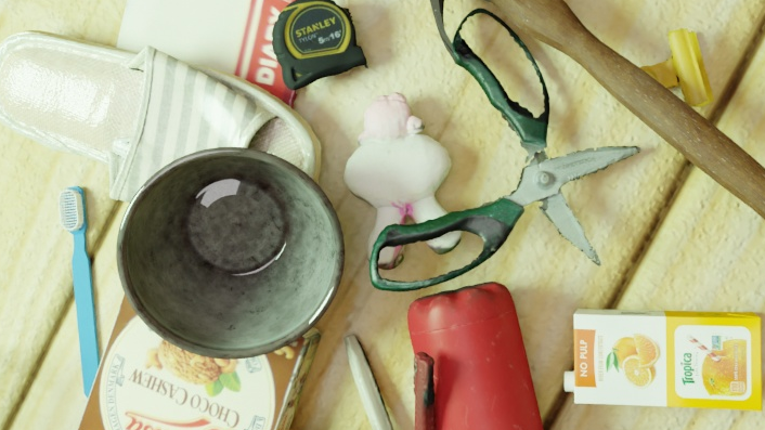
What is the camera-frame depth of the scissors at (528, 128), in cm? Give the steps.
Opposite edges: (489, 10), (382, 290)
True size across the line of sight ≈ 20.3 cm
Apparent size = √((489 − 382)² + (290 − 10)²) = 300 px
Focal length ≈ 990 px
Distance = focal length × true size ÷ apparent size = 990 × 20.3 ÷ 300 = 67.0 cm
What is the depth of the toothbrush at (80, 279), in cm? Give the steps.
Opposite edges: (71, 186), (89, 394)
True size across the line of sight ≈ 16.1 cm
Apparent size = √((89 − 71)² + (394 − 186)²) = 209 px
Distance = focal length × true size ÷ apparent size = 990 × 16.1 ÷ 209 = 76.3 cm
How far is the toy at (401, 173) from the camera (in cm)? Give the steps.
Opposite edges: (383, 95), (447, 252)
True size across the line of sight ≈ 11.9 cm
Apparent size = √((447 − 383)² + (252 − 95)²) = 170 px
Distance = focal length × true size ÷ apparent size = 990 × 11.9 ÷ 170 = 69.3 cm
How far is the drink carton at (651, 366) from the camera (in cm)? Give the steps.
Opposite edges: (564, 373), (761, 377)
True size across the line of sight ≈ 12.9 cm
Apparent size = √((761 − 564)² + (377 − 373)²) = 197 px
Distance = focal length × true size ÷ apparent size = 990 × 12.9 ÷ 197 = 64.8 cm
